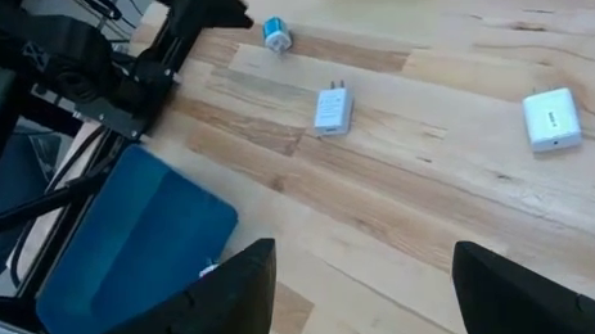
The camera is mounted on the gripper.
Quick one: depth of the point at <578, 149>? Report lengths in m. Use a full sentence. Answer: Measured from the camera, the point at <578, 149> is 0.345 m away.
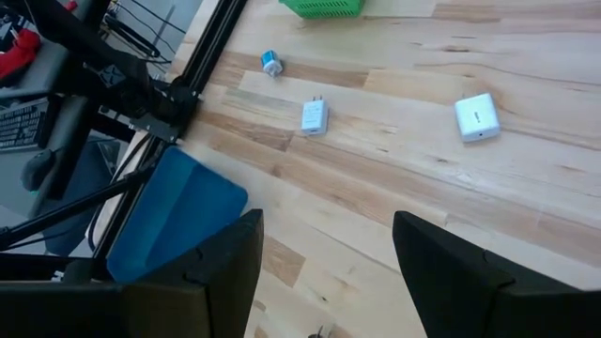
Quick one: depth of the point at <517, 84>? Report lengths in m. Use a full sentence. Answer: Measured from the camera, the point at <517, 84> is 0.361 m away.
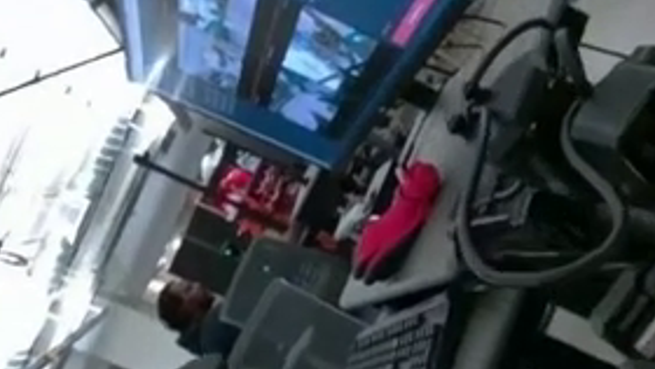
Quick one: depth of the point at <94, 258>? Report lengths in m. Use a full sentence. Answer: Measured from the camera, the point at <94, 258> is 4.759 m away.
